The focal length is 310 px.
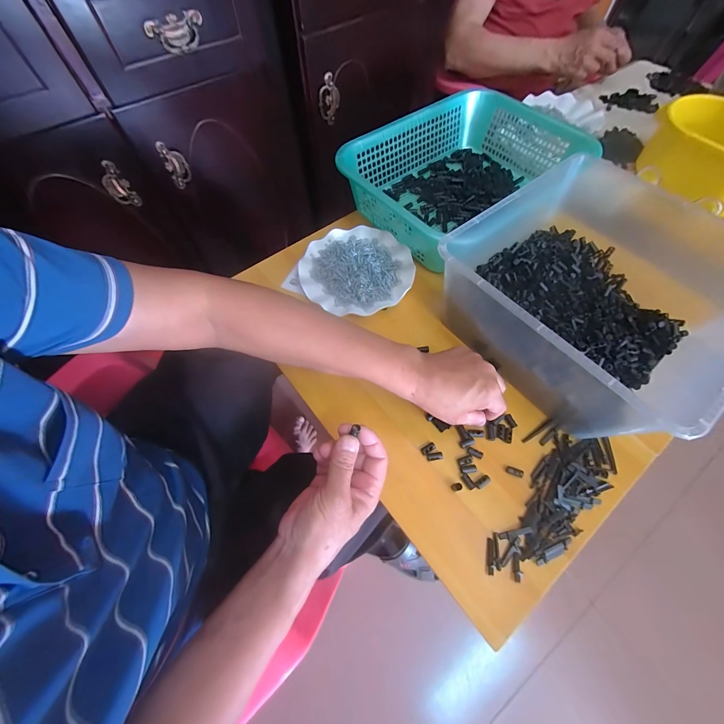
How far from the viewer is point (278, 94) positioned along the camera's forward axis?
616 mm

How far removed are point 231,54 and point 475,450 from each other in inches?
30.07

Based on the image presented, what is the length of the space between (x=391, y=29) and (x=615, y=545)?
129.1 cm

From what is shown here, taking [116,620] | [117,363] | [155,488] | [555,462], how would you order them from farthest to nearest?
[117,363], [555,462], [155,488], [116,620]

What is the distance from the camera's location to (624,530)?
79.1 centimetres

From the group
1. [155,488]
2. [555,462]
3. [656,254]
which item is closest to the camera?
[155,488]

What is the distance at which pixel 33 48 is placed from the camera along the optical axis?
430 millimetres

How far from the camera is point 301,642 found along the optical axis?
0.322 meters

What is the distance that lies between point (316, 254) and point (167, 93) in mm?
389

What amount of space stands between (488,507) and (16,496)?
0.411 meters

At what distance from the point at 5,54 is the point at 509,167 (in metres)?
0.818

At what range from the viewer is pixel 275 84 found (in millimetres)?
605

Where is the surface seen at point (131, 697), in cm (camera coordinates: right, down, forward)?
(-15.5, 22.4, 20.9)

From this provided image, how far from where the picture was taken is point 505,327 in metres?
0.413

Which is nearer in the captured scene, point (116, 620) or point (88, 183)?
point (116, 620)

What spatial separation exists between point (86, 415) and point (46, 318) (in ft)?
0.300

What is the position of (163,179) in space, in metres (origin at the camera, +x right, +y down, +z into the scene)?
(-0.408, -0.375, 0.640)

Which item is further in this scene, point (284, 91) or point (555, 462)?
point (284, 91)

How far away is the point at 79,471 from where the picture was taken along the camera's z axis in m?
0.253

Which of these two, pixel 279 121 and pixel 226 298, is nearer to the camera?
pixel 226 298

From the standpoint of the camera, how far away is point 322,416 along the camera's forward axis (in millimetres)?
416

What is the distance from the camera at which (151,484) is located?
1.091 ft

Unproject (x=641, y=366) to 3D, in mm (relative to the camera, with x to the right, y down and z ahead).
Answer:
(374, 6, 418)
